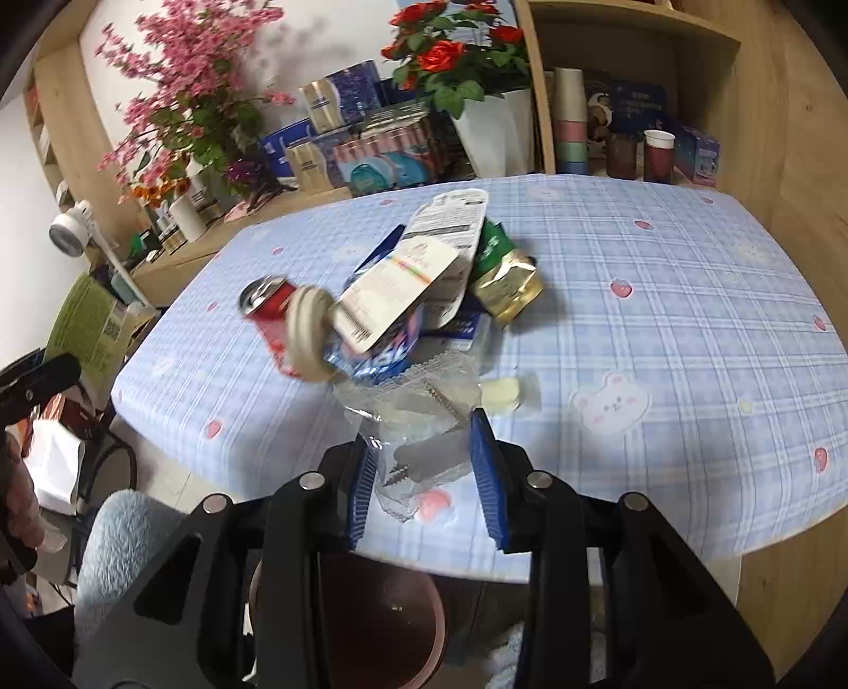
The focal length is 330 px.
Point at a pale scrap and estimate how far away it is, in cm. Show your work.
Location: (501, 392)
Opposite edges: (499, 377), (501, 413)
Size in the image = √((501 - 499)² + (413 - 377)²) = 36 px
True size ≈ 2.8 cm
Depth = focal length × true size / size in the image = 330 × 2.8 / 36 = 25.7 cm
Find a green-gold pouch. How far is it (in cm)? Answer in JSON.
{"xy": [504, 281], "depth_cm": 26.8}
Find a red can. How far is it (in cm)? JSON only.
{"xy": [268, 313], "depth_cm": 25.1}
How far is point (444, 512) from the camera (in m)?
0.20
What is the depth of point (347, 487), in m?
0.08
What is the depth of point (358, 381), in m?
0.26
